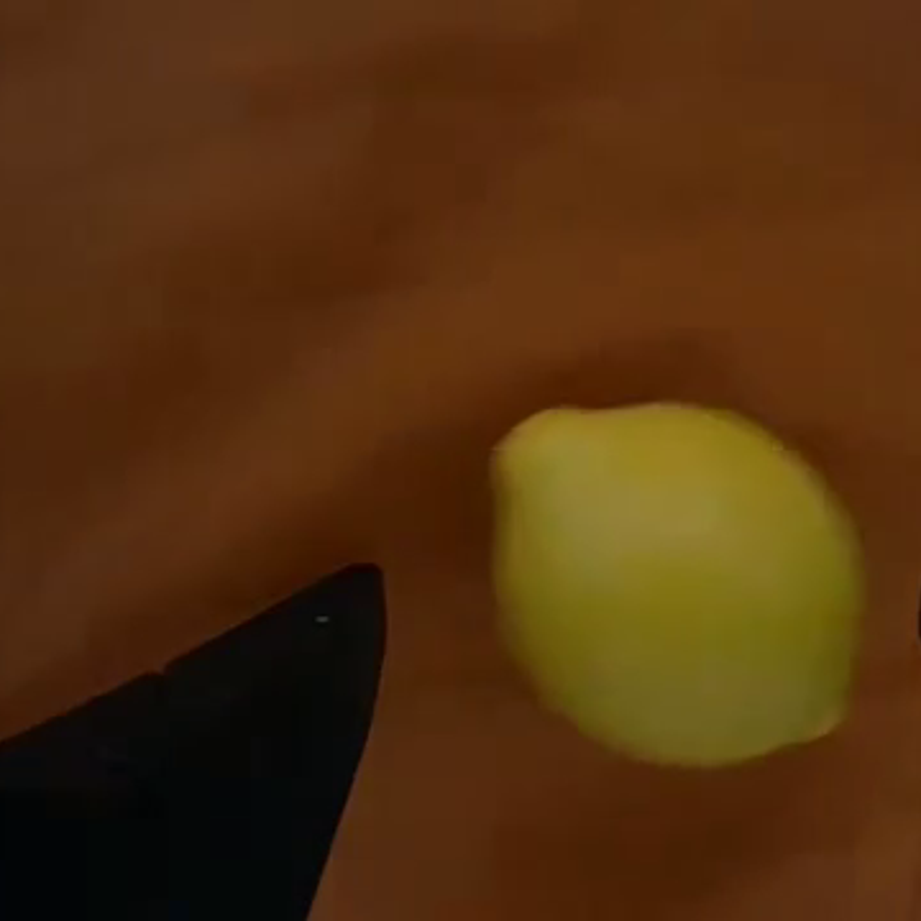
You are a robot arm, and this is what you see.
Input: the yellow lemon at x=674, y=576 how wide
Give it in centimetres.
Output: I'd put it at 4.9 cm.
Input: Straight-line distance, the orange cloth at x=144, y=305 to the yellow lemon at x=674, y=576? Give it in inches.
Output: Looks like 2.9 in.
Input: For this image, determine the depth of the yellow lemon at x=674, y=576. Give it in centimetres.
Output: I'd estimate 9.6 cm.
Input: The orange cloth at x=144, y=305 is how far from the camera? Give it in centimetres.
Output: It's roughly 10.2 cm from the lens.
